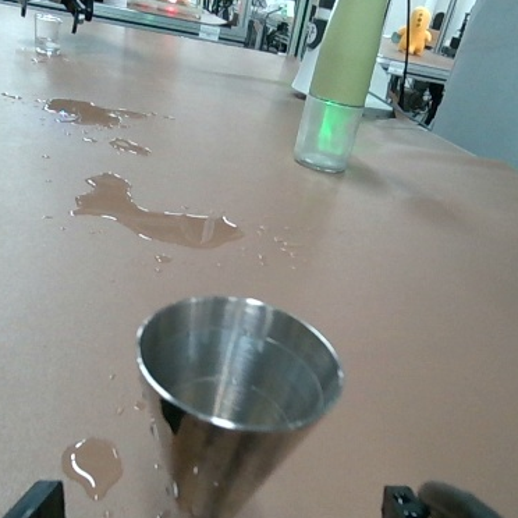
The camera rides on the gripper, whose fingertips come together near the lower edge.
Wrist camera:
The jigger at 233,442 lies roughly 6 centimeters from the fingertips.
